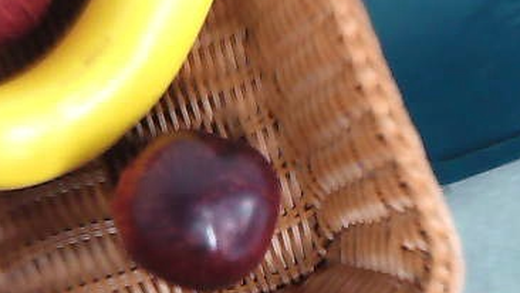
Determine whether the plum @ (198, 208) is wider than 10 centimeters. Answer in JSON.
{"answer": false}
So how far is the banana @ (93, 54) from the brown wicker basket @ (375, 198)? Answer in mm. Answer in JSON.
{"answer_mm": 119}
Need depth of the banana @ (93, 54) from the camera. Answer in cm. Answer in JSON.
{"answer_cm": 23.5}
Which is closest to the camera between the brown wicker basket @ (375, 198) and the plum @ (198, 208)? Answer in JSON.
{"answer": "plum"}
